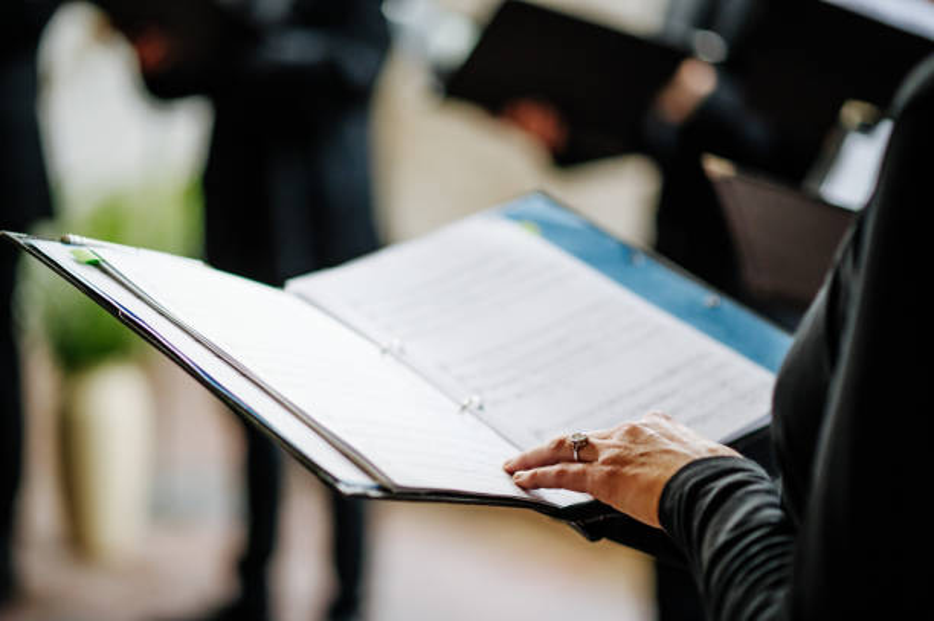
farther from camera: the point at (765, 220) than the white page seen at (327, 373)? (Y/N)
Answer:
Y
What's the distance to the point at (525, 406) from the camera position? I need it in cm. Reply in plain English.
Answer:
The estimated depth of the point at (525, 406) from the camera is 87.2 cm.
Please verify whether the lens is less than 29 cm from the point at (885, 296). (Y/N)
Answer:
N
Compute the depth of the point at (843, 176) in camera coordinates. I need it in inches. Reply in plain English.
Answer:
The camera is separated from the point at (843, 176) by 44.1 in.
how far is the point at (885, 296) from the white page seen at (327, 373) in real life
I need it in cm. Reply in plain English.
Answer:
A string stretched from the white page seen at (327, 373) to the point at (885, 296) would measure 33.7 cm.
